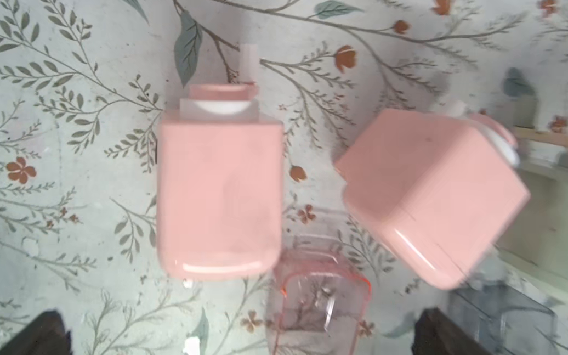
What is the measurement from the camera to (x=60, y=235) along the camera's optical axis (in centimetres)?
20.6

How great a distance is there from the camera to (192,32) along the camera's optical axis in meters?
0.194

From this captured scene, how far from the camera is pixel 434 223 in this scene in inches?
6.63

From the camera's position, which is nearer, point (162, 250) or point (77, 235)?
point (162, 250)

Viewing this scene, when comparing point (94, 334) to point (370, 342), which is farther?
point (370, 342)

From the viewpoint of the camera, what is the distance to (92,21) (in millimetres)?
180

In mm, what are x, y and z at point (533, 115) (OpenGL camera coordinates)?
(163, 40, -256)

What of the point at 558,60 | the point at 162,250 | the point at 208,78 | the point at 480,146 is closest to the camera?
the point at 162,250

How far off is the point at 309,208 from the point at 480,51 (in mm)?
145

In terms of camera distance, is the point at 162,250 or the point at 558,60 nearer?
the point at 162,250

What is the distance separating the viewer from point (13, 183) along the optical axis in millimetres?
193

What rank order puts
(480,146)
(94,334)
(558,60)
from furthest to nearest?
(558,60) > (94,334) > (480,146)

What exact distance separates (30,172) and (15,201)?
0.018 m

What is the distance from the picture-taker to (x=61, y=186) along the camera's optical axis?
0.653 ft

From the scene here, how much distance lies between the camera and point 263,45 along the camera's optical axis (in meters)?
0.206

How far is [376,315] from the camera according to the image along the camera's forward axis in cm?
27.3

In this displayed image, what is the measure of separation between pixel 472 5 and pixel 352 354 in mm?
230

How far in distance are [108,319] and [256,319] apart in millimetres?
91

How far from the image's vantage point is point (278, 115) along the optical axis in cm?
21.9

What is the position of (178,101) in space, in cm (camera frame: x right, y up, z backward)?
(-6.1, 4.1, -20.2)

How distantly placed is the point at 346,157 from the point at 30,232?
0.617 ft

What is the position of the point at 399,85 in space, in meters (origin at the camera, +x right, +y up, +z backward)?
(0.071, 0.055, -0.233)

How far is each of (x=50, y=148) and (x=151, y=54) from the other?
0.241 ft
